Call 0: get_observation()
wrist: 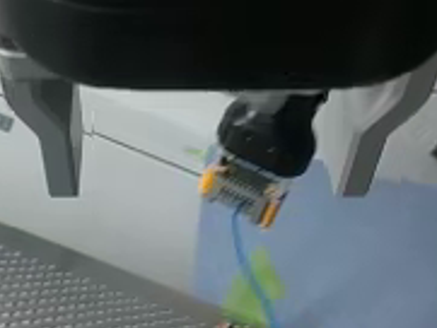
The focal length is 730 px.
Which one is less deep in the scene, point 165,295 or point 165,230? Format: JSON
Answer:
{"result": "point 165,295"}
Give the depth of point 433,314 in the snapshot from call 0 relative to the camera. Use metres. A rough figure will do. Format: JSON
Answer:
{"result_m": 1.2}
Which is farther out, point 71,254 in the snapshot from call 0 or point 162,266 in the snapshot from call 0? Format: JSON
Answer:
{"result": "point 162,266 in the snapshot from call 0"}
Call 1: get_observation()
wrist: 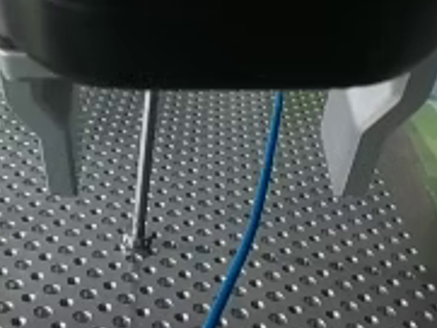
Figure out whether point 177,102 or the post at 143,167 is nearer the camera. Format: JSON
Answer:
{"result": "post at 143,167"}
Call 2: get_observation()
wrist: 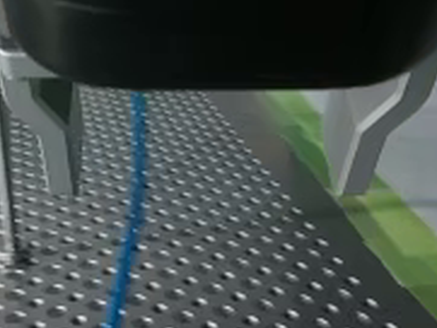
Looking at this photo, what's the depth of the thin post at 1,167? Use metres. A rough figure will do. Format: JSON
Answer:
{"result_m": 0.4}
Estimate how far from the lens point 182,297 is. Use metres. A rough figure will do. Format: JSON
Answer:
{"result_m": 0.4}
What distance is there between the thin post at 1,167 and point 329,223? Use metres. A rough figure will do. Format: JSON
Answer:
{"result_m": 0.2}
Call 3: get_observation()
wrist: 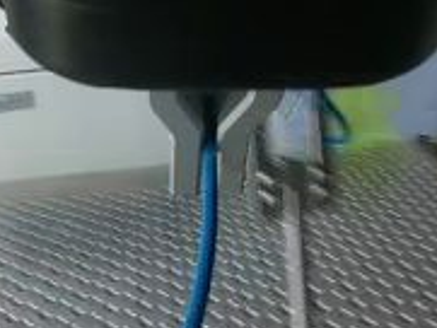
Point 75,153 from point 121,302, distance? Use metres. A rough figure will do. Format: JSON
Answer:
{"result_m": 0.7}
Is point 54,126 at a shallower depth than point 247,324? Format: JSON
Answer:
{"result": false}
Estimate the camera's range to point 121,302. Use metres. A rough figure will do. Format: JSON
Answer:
{"result_m": 0.4}
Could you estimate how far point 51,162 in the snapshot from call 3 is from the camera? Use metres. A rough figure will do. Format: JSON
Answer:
{"result_m": 1.1}
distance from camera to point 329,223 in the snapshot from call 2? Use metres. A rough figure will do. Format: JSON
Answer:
{"result_m": 0.4}
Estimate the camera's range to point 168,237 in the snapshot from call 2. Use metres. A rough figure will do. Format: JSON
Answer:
{"result_m": 0.4}
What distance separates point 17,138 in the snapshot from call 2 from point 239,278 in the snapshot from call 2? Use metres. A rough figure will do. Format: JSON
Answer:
{"result_m": 0.3}
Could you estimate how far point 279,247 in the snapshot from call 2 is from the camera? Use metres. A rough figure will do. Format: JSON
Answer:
{"result_m": 0.4}
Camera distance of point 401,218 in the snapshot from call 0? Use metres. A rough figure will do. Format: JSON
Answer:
{"result_m": 1.3}
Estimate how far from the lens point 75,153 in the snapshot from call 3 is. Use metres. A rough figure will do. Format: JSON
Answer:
{"result_m": 1.1}
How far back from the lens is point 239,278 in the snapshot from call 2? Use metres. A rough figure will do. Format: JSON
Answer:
{"result_m": 0.4}
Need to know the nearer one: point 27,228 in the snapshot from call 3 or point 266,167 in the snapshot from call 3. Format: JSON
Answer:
{"result": "point 266,167 in the snapshot from call 3"}
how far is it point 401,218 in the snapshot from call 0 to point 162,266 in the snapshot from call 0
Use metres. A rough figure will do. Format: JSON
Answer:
{"result_m": 0.4}
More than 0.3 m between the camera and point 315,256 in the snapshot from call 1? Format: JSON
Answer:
{"result": true}
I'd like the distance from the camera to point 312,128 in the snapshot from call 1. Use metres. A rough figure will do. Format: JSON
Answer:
{"result_m": 0.6}
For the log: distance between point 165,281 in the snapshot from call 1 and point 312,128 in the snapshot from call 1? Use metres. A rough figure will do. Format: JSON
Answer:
{"result_m": 0.3}
